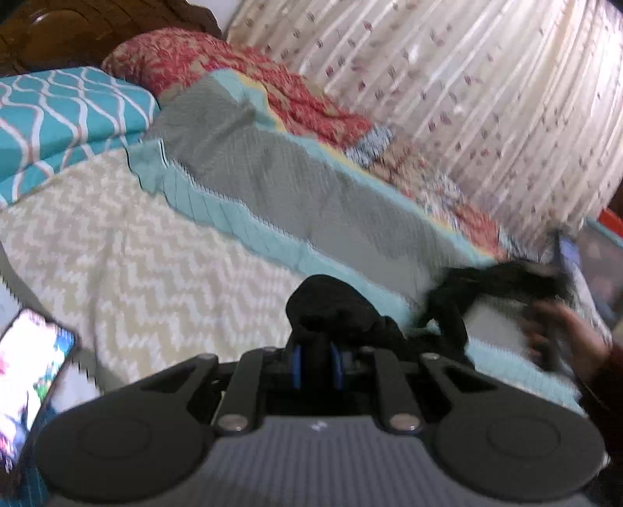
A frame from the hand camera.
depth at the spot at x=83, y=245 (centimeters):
25
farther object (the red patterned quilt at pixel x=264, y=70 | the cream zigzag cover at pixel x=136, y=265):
red patterned quilt
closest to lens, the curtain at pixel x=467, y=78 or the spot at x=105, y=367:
spot at x=105, y=367
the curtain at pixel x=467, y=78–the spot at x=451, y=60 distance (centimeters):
11
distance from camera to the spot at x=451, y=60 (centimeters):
92
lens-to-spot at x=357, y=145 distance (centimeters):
88
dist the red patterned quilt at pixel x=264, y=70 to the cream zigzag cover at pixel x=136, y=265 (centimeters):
81
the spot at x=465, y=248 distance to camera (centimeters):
64
